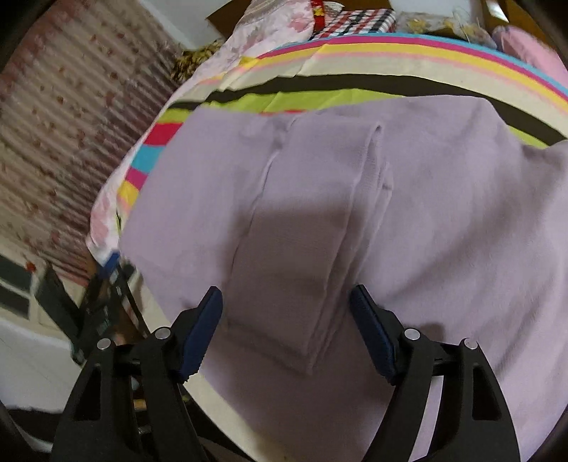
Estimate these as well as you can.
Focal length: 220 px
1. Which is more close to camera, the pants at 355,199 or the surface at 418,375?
The closer one is the surface at 418,375.
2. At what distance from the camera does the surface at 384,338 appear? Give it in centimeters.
Roughly 7.1 centimeters from the viewpoint.
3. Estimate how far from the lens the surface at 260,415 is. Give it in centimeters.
It's about 9.8 centimeters away.
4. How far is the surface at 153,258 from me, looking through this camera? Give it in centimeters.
It's 18.2 centimeters away.
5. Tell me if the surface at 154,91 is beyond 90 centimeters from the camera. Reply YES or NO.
YES.
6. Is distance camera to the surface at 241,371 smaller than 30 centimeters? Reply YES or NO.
YES.
